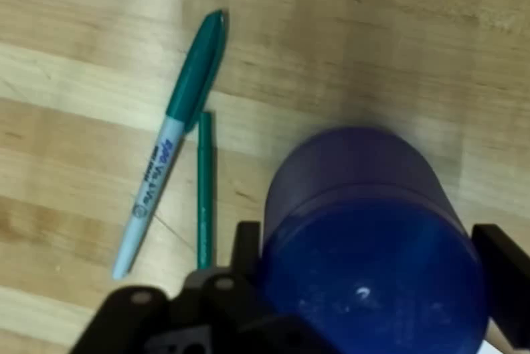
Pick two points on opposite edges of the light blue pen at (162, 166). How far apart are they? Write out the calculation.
Physical size ≈ 14.4 cm
Edge pixels: (119, 279), (222, 11)
Size in pixels = √((222 - 119)² + (279 - 11)²) = 287 px
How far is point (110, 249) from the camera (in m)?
0.26
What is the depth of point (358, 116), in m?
0.23
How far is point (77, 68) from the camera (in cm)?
23.8
